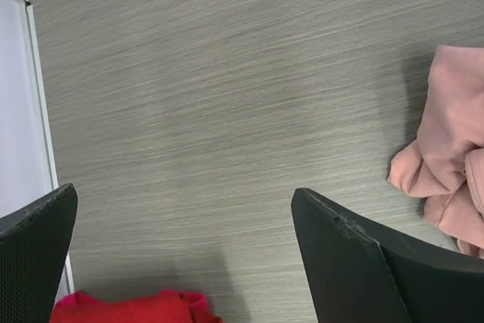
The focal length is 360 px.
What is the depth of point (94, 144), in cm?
50.8
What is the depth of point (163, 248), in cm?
47.4
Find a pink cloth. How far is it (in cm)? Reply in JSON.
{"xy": [443, 167], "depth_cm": 34.3}
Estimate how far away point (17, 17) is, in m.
0.58
